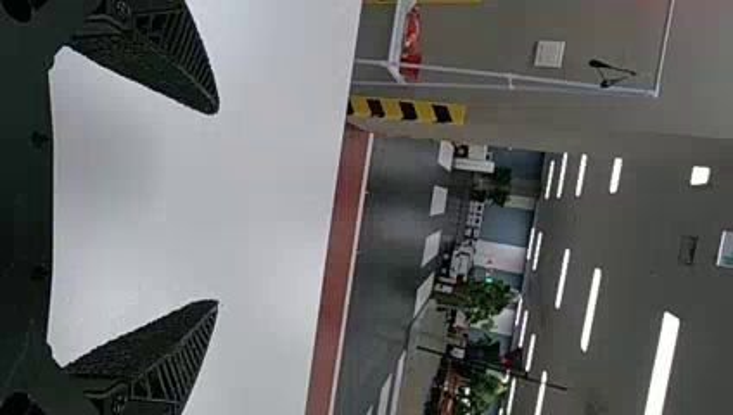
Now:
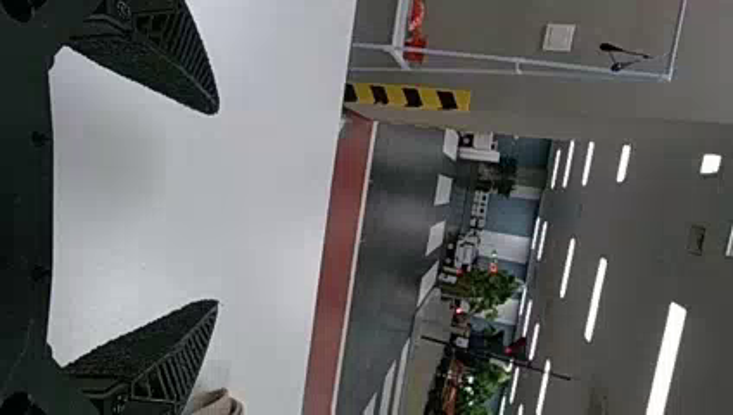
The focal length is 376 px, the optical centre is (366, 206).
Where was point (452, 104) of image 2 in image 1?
[446, 118]
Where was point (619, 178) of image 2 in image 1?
[612, 189]
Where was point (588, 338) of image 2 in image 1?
[584, 348]
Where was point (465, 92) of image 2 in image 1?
[459, 106]
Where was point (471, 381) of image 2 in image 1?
[467, 392]
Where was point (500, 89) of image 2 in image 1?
[494, 103]
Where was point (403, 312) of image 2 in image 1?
[399, 323]
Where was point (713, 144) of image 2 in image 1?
[703, 157]
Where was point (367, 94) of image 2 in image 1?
[364, 107]
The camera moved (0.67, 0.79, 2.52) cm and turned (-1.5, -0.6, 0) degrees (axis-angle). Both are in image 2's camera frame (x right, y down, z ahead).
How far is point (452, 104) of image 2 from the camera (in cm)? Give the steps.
Same point in image 1: (446, 118)
Lens distortion: small
With the camera's turn undone = (446, 118) rotated by (1.5, 0.6, 0) degrees = (451, 107)
Disparity in y = 107 − 104 = 3 px, too small to triangulate
Depth ≈ 195.9 cm
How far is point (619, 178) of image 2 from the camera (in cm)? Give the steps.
Same point in image 1: (612, 189)
Lens distortion: small
With the camera's turn undone = (612, 189) rotated by (1.5, 0.6, 0) degrees = (618, 179)
Disparity in x = 618 − 619 = -1 px, too small to triangulate
Depth ≈ 550.6 cm
